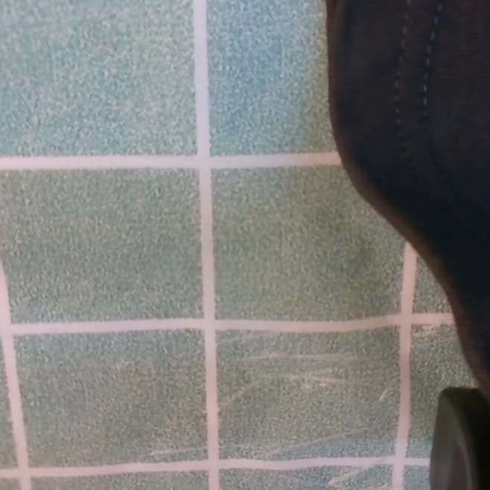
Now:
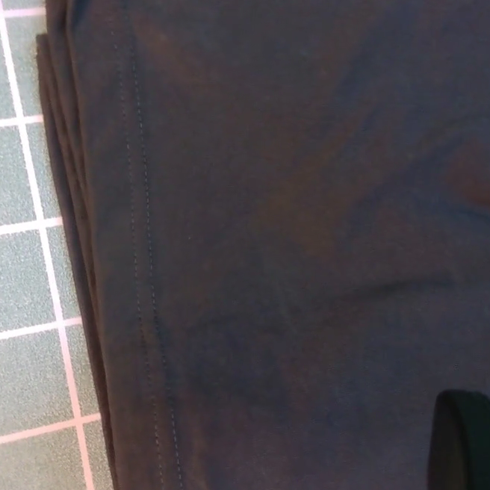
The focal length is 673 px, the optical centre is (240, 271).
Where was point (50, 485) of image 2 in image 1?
out of view
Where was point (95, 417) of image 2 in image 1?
out of view
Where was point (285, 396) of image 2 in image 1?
out of view
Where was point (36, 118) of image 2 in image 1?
out of view
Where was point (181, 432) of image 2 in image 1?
out of view
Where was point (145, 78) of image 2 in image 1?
out of view
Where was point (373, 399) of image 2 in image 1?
out of view
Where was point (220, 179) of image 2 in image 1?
out of view
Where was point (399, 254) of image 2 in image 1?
out of view
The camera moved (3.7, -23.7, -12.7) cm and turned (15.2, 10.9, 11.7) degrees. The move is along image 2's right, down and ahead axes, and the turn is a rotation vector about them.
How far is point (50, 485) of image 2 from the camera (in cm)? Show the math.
In image 1: out of view, so can't triangulate
Depth by eye: about 26.3 cm
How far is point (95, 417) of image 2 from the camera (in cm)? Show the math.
In image 1: out of view, so can't triangulate
Depth by eye: about 26.7 cm
